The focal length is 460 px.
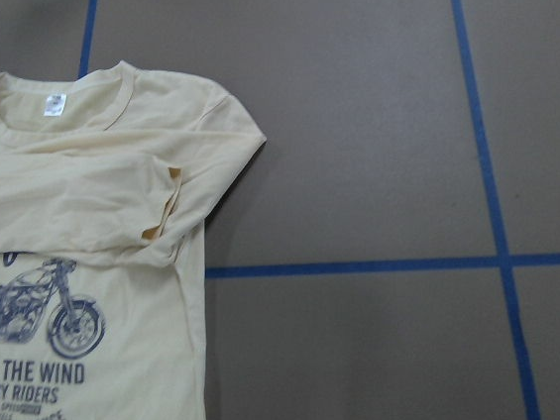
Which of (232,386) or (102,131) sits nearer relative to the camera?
(232,386)

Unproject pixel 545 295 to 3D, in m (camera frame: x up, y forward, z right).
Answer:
(-0.069, 0.374, 0.214)

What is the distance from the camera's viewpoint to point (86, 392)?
0.39 meters

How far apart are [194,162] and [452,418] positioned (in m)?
0.31

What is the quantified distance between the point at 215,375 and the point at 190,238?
0.393 ft

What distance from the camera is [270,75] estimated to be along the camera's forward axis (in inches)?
18.28

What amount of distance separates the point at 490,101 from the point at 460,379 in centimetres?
25.1

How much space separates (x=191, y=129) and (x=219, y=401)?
0.25 metres

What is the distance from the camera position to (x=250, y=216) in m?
0.42

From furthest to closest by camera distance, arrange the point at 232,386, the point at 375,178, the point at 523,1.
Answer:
the point at 523,1 → the point at 375,178 → the point at 232,386

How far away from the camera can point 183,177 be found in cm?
43.8

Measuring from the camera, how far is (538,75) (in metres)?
0.43

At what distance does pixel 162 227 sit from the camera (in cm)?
40.9

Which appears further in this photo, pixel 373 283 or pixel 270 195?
pixel 270 195

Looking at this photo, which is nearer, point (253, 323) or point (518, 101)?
point (253, 323)

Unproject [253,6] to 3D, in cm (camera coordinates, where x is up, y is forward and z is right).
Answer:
(22.2, 49.3, -2.9)

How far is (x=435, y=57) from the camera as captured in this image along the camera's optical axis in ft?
1.48

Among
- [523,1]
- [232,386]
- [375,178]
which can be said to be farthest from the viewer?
[523,1]

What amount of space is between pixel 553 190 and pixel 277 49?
293 millimetres

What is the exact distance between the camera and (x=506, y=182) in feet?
1.33

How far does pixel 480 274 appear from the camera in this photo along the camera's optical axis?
0.38 meters

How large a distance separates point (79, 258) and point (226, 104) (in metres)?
0.20

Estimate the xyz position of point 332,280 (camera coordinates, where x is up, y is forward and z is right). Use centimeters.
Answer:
(-6.1, 39.5, 4.5)
